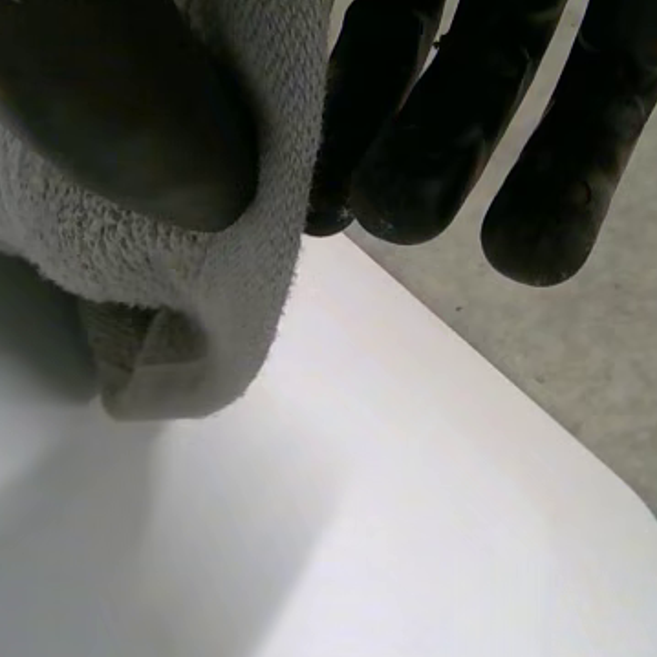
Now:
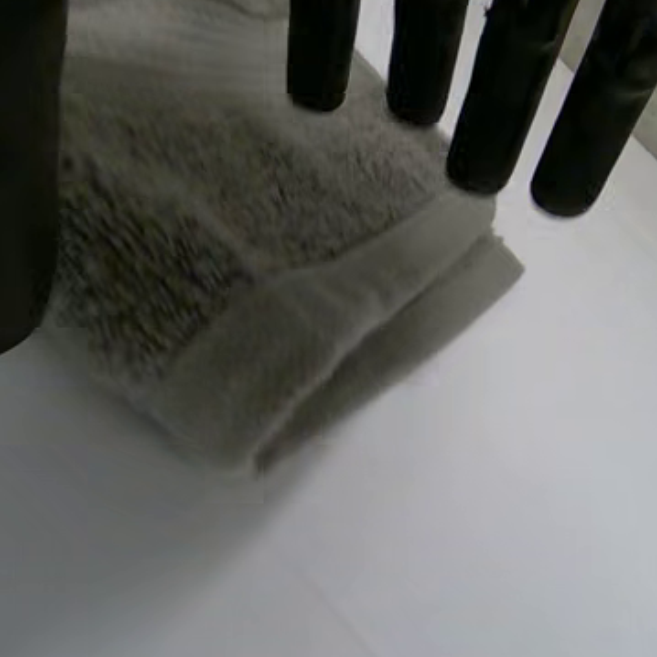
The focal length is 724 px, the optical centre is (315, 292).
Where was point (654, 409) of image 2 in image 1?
[380, 566]
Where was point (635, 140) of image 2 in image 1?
[409, 292]
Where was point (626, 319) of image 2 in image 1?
[366, 481]
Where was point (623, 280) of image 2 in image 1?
[370, 442]
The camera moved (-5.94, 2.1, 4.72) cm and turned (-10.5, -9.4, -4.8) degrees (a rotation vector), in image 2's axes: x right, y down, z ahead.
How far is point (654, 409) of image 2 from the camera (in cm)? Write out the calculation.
Match in image 1: (380, 566)
Lens distortion: small
Corrected for the turn = (380, 566) rotated by (10.5, 9.4, 4.8) degrees = (479, 437)
Shift in x = 479 - 654 = -175 px
Pixels from centre = 479 - 315 = 164 px
Depth = (focal length × move right - pixels from centre × move ahead) / shift = (724 × (-5.94) - 164 × 4.72) / (-175) = (-4300.56 - 774.08) / (-175) = -5074.64 / (-175) = 29.0 cm
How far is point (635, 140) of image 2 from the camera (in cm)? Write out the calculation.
Match in image 1: (409, 292)
Lens distortion: small
Corrected for the turn = (409, 292) rotated by (10.5, 9.4, 4.8) degrees = (542, 169)
Shift in x = 542 - 635 = -93 px
Pixels from centre = 542 - 315 = 227 px
Depth = (focal length × move right - pixels from centre × move ahead) / shift = (724 × (-5.94) - 227 × 4.72) / (-93) = (-4300.56 - 1071.44) / (-93) = -5372 / (-93) = 57.8 cm
